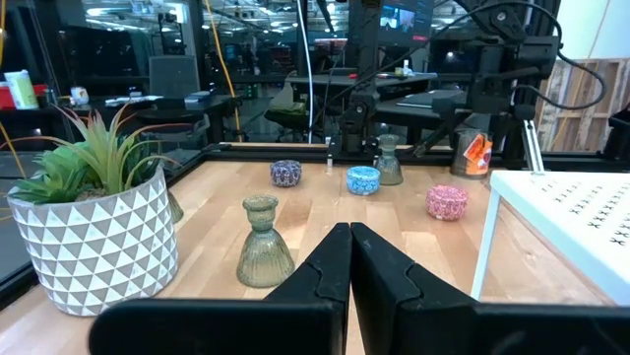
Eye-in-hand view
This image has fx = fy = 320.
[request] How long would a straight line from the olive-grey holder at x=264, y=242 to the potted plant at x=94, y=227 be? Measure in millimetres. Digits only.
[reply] 161
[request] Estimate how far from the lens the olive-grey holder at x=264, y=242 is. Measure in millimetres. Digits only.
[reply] 355
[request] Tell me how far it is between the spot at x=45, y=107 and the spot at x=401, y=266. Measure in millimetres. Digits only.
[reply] 2811
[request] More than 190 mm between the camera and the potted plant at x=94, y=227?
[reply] Yep.
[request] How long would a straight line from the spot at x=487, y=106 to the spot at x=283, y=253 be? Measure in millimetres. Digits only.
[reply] 492
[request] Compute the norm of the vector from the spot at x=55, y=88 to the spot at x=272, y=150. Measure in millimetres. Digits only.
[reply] 2491
